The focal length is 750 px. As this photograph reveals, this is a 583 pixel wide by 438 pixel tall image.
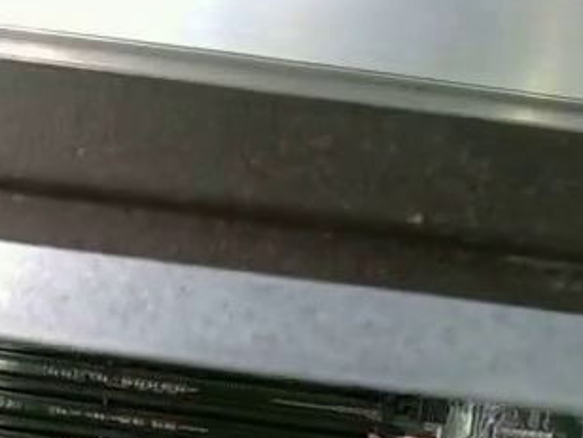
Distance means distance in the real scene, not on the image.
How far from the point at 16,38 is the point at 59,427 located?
0.12 m

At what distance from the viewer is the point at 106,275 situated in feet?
0.16

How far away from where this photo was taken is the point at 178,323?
0.05m

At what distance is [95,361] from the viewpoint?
0.19 m

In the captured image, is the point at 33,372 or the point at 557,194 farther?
the point at 33,372

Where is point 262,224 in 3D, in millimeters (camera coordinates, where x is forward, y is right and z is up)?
(51, -2, 0)

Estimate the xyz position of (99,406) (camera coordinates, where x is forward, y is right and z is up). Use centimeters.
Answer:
(19.2, -5.1, -5.0)

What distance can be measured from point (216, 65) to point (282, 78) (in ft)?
0.07

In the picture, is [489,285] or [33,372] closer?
[489,285]

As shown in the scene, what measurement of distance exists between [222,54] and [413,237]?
195 mm

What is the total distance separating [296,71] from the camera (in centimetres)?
24.0

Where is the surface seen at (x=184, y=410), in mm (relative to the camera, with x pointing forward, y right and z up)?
(194, -28, -51)

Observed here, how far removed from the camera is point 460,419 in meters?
0.20

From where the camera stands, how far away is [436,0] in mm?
243

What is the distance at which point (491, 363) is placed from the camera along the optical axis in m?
0.05

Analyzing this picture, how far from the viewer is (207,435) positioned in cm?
19.4

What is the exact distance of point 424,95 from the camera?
24.6 cm

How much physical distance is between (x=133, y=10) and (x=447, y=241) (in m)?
0.20

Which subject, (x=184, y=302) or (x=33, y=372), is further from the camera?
(x=33, y=372)

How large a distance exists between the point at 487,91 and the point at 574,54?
2.8cm
